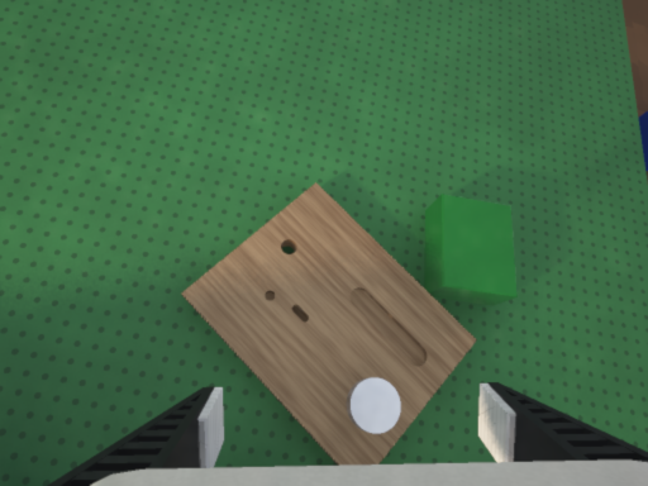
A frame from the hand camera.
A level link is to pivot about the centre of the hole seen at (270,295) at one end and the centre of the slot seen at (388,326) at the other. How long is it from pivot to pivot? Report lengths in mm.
65

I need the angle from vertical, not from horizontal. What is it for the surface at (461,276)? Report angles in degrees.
90

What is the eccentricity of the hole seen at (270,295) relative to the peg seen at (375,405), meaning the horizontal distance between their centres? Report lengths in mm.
74

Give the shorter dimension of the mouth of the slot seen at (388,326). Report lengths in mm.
11

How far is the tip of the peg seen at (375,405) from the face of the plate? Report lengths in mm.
8

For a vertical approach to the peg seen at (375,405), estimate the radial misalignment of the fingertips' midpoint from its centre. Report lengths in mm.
31

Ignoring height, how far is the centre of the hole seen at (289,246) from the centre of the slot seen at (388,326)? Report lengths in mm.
68

